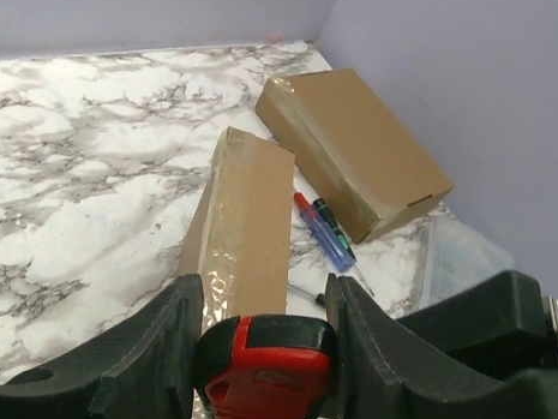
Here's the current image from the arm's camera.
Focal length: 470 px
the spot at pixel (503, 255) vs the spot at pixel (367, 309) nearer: spot at pixel (367, 309)
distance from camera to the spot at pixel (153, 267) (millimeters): 500
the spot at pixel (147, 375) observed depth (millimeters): 87
